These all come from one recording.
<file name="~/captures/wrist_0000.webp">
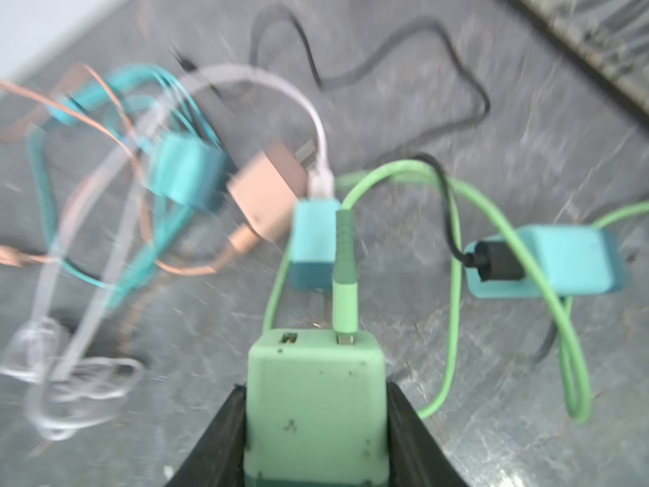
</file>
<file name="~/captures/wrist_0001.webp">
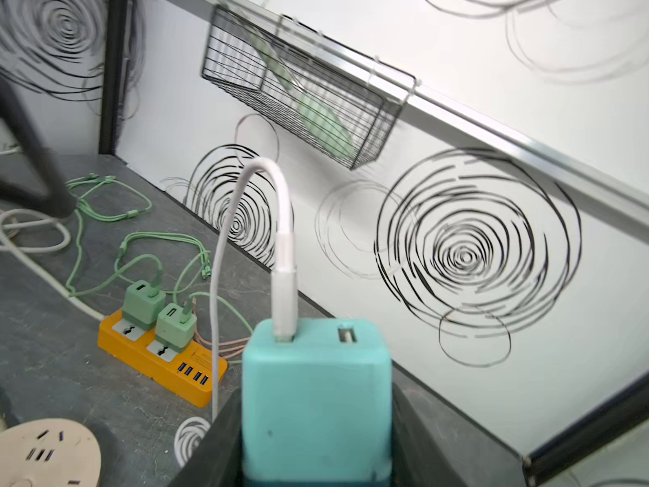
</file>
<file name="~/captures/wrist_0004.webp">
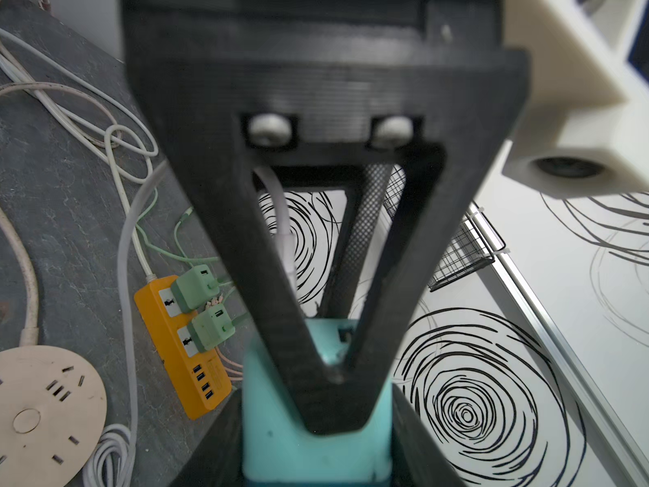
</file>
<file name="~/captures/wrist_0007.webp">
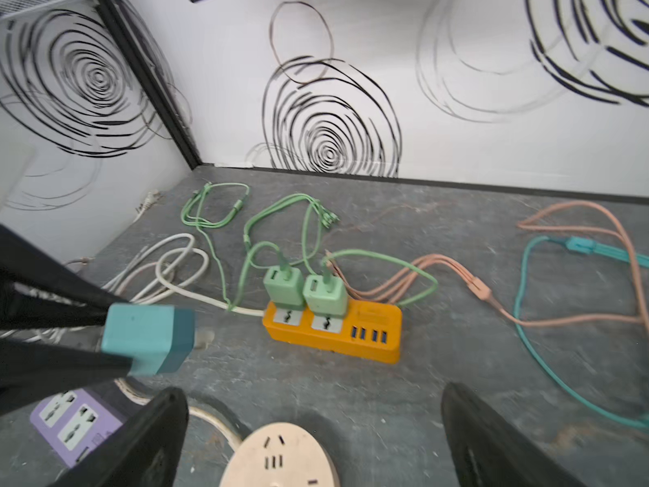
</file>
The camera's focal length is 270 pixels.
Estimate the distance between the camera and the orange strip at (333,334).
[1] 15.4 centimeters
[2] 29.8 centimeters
[2]
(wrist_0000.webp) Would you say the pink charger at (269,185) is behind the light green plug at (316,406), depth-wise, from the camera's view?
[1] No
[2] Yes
[2]
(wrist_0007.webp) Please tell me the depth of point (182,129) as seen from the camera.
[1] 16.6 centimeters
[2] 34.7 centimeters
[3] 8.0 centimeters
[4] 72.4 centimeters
[4]
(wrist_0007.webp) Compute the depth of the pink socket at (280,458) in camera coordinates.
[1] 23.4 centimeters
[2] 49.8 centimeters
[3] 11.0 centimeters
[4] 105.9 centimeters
[1]
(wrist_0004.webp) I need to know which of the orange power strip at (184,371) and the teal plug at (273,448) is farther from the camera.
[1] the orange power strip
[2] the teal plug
[1]
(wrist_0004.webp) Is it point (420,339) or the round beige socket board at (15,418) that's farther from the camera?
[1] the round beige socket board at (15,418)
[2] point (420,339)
[2]
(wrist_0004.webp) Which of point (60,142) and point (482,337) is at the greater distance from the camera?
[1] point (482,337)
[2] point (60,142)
[1]
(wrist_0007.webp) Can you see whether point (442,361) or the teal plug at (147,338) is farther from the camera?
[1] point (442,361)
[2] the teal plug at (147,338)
[1]
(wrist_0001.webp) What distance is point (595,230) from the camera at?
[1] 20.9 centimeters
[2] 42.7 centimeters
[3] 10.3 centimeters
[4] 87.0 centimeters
[2]
